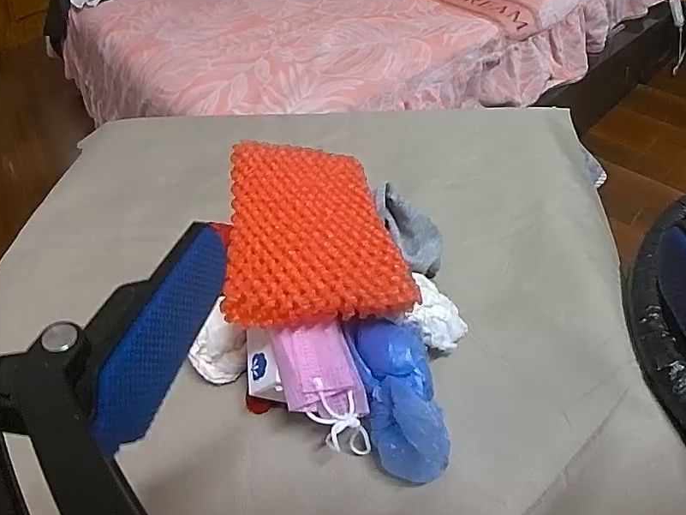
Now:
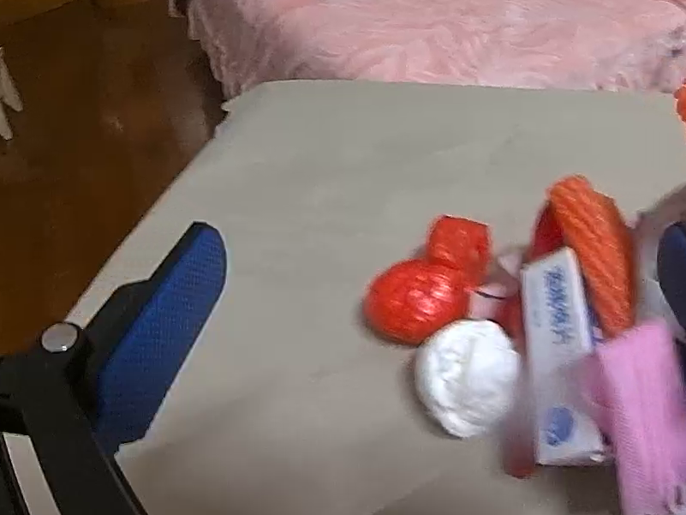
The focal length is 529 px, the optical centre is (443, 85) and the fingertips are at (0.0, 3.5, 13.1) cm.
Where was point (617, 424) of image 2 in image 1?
[281, 357]
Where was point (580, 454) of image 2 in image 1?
[270, 385]
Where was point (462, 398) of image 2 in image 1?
[210, 353]
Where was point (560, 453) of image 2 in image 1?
[260, 385]
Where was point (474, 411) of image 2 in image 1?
[221, 363]
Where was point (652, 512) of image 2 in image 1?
[314, 413]
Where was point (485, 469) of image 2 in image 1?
[240, 409]
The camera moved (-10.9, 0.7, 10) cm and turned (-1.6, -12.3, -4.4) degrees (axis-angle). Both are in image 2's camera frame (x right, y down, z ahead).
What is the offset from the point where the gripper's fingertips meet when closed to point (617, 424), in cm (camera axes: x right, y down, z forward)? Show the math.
Match in image 1: (281, 357)
Lens distortion: too large to triangulate
Depth ≈ 16.4 cm
Right of the camera ≈ 6.7 cm
Down from the camera ≈ 13.0 cm
Offset = (right, down, depth) − fingertips = (6.7, 13.0, 16.4) − (0.0, 3.5, 13.1) = (6.7, 9.5, 3.3) cm
Between the fingers? no
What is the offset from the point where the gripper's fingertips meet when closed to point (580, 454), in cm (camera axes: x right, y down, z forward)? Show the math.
Match in image 1: (270, 385)
Lens distortion: too large to triangulate
Depth ≈ 17.0 cm
Right of the camera ≈ 5.5 cm
Down from the camera ≈ 14.9 cm
Offset = (right, down, depth) − fingertips = (5.5, 14.9, 17.0) − (0.0, 3.5, 13.1) = (5.5, 11.4, 3.9) cm
Between the fingers? no
